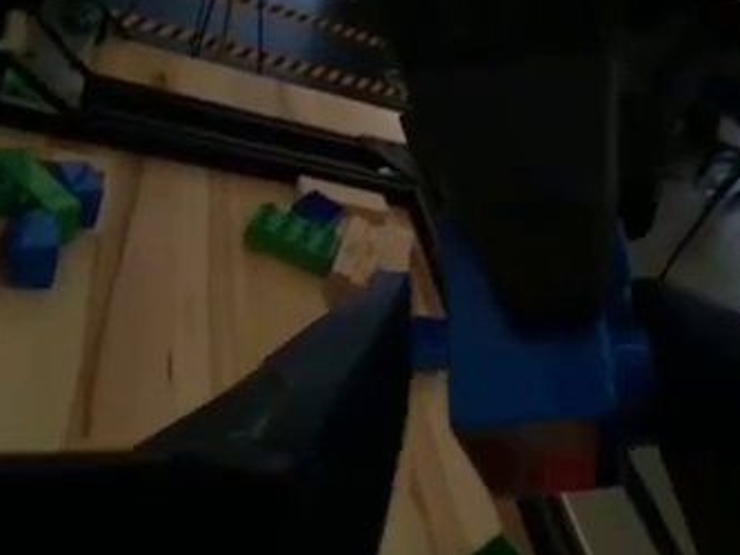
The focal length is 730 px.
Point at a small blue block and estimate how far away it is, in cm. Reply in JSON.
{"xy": [32, 238], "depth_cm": 40.2}
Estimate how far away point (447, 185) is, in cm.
9.3
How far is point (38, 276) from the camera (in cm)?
40.8
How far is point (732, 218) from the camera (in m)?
3.53
